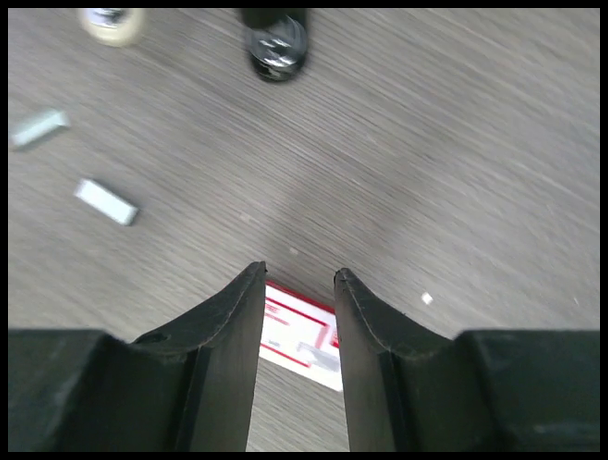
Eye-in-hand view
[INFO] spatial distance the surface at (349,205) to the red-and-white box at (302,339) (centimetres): 8
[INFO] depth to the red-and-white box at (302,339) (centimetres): 20
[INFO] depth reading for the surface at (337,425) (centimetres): 21
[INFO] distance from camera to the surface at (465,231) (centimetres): 20
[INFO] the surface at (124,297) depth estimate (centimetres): 22
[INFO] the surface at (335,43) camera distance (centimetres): 21
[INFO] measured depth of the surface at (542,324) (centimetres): 20
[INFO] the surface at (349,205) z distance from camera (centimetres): 21
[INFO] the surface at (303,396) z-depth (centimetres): 21
